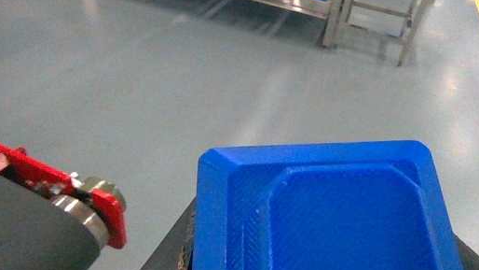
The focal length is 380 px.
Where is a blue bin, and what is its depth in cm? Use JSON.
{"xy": [323, 239], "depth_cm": 6.5}
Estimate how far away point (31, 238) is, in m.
0.388
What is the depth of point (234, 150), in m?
0.074
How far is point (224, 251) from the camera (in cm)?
6.4
